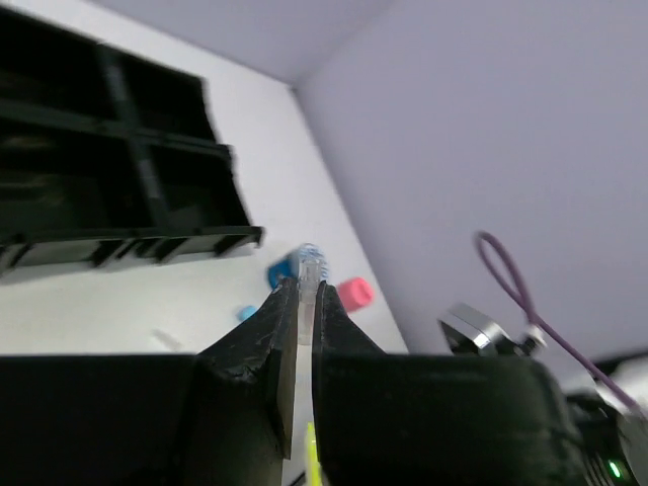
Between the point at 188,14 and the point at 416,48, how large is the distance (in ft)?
1.446

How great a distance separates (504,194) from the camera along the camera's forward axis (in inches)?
29.04

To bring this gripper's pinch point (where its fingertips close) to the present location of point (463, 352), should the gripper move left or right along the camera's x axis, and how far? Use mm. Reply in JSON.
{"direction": "right", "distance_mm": 103}

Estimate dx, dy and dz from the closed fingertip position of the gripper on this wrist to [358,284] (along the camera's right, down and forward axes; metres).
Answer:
(0.053, 0.033, 0.381)

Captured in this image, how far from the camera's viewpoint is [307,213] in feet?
2.473

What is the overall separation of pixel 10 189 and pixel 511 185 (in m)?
0.737

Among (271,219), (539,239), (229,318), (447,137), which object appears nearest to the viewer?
(229,318)

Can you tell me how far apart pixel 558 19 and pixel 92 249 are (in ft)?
2.590

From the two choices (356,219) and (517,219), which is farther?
(356,219)

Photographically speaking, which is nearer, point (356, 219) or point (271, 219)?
point (271, 219)

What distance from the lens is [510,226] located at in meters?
0.737

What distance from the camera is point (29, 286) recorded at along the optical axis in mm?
346

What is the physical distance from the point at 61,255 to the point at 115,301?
7.4 cm

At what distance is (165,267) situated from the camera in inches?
18.19

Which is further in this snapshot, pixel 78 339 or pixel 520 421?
pixel 78 339

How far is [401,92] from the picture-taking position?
82.9cm

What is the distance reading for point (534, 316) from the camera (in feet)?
0.900

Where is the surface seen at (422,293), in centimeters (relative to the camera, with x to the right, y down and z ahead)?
(20.8, 9.8, 83.8)

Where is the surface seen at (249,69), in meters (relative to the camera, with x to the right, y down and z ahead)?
(-0.156, -0.371, 0.829)

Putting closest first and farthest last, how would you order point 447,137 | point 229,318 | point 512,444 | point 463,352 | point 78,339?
point 512,444
point 463,352
point 78,339
point 229,318
point 447,137

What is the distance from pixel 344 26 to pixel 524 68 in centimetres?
36.8

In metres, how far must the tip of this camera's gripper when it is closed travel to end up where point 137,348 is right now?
0.318

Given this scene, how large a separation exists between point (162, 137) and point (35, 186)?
0.433 ft

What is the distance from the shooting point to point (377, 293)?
32.94 inches

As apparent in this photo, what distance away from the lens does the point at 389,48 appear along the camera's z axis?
83.5cm

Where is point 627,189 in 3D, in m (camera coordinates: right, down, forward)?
(0.490, -0.092, 0.635)

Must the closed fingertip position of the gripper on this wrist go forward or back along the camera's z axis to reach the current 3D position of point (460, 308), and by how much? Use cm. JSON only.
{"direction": "forward", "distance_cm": 13.9}
